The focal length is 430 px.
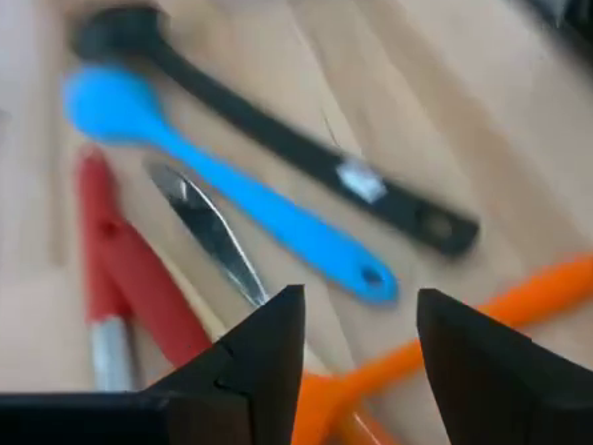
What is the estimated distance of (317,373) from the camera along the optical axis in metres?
0.190

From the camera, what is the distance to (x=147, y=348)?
194mm

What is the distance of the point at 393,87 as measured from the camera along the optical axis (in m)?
0.266

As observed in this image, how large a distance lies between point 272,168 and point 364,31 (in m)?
0.125

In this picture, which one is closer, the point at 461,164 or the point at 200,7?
the point at 461,164

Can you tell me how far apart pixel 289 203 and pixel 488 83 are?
0.142m

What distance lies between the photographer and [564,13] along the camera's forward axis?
0.790 ft

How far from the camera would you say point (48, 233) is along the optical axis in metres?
0.260

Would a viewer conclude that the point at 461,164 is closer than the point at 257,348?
No

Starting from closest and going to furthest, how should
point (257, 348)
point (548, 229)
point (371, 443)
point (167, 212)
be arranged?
point (257, 348), point (371, 443), point (548, 229), point (167, 212)

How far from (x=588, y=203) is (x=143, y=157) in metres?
0.253

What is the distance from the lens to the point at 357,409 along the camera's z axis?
0.556 ft

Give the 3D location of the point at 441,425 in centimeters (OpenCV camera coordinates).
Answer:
(6.0, 8.4, 17.2)

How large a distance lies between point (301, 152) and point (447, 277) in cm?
10.5

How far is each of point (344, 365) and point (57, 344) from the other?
0.479 feet

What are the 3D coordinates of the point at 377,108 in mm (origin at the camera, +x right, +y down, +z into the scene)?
(50, -69, 260)

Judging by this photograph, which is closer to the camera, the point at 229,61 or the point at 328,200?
the point at 328,200

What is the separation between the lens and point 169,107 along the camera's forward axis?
0.965 ft

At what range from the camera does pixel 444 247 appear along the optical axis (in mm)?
199

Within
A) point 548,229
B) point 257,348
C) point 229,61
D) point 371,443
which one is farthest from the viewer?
point 229,61

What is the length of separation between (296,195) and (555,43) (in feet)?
0.619

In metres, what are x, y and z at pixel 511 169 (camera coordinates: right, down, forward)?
(0.114, -0.028, 0.223)

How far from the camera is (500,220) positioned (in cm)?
21.1
